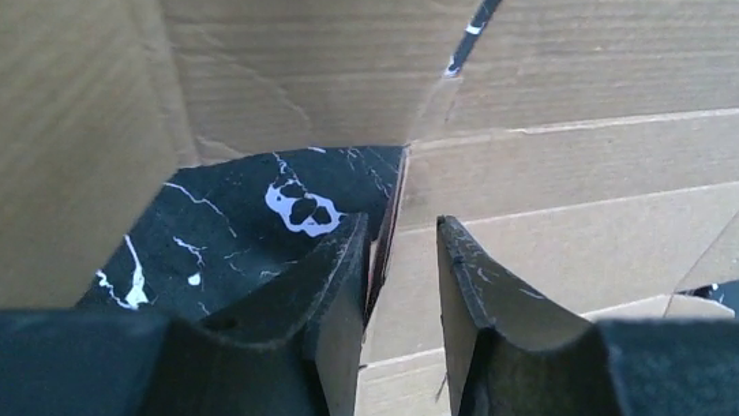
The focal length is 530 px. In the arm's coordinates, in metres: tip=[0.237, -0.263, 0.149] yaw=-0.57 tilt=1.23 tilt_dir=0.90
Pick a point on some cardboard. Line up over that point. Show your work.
Cardboard: at (653, 48)
Going straight down, the gripper lands at: (328, 285)
Gap right in the picture ≈ 0.048 m
Gap up in the picture ≈ 0.035 m
Picture right, in the arm's axes = (cos(yaw), sin(yaw)) = (cos(-0.57), sin(-0.57)) = (0.842, -0.540)
Picture up, in the arm's axes = (-sin(yaw), cos(yaw)) = (0.540, 0.842)
Move = gap right × picture right + gap up × picture up = 0.048 × (0.842, -0.540) + 0.035 × (0.540, 0.842) = (0.059, 0.004) m
Target = tip + move = (0.237, -0.263) + (0.059, 0.004) = (0.296, -0.259) m
Distance to move = √(0.059² + 0.004²) = 0.059 m
Lined up already (within 0.02 m)? 0.059 ≥ 0.02, so no
